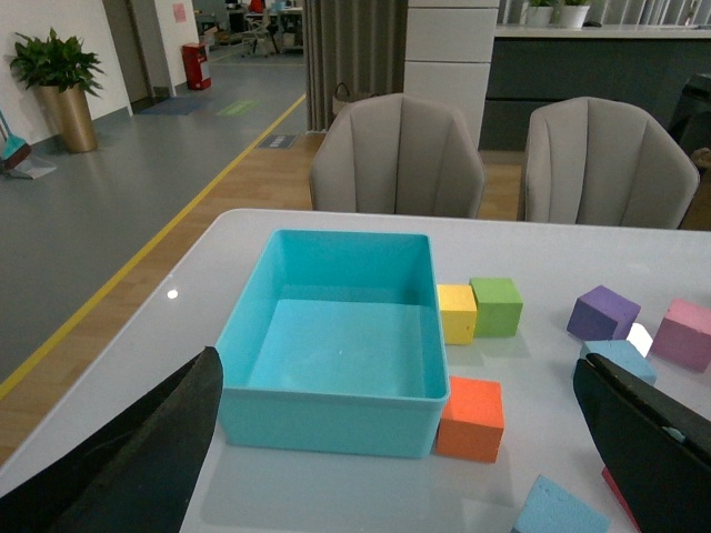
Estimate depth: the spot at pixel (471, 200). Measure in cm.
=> Approx. 101.5 cm
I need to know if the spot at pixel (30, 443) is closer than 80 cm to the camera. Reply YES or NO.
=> YES
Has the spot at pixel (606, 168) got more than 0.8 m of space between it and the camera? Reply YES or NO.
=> YES
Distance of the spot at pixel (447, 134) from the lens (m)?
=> Approx. 0.995 m
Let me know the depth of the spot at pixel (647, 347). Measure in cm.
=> Approx. 60.2 cm
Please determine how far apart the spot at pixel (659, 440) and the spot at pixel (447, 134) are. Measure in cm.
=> Approx. 99.2 cm
